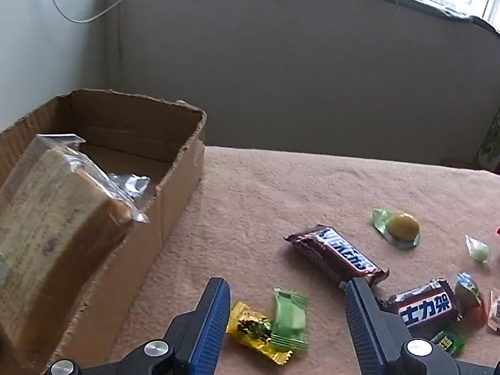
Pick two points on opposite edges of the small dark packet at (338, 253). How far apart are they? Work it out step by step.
True span ≈ 2.8 cm
Opposite edges: (325, 271), (347, 241)
Span in the image = sqrt((347 - 325)^2 + (271 - 241)^2) = 37 px
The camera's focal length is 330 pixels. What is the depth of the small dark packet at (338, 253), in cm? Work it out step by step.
Depth = focal length * true span / span in the image = 330 * 2.8 / 37 = 25.0 cm
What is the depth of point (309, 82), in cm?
72.9
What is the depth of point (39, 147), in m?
0.148
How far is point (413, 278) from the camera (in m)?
0.249
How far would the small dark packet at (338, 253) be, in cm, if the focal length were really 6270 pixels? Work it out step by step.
Depth = focal length * true span / span in the image = 6270 * 2.8 / 37 = 474.5 cm
